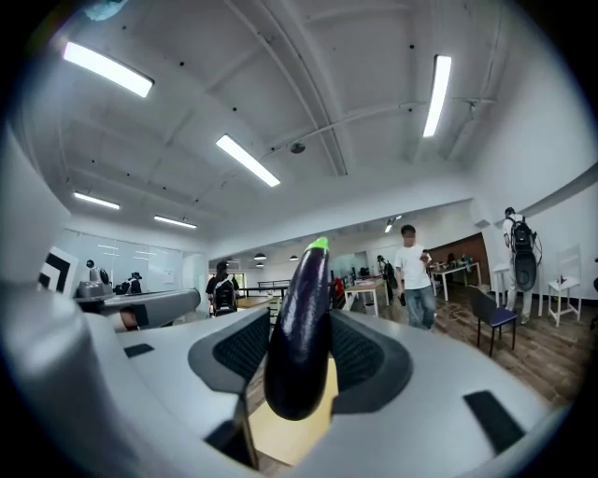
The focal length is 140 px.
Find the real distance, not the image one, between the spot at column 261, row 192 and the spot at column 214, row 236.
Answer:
~9.5 ft
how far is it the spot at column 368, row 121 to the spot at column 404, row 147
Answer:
~3.9 ft
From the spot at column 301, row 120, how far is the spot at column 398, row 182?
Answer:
~8.0 ft
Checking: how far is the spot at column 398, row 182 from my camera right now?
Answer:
~8.9 ft
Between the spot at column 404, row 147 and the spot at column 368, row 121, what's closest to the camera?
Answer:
the spot at column 368, row 121
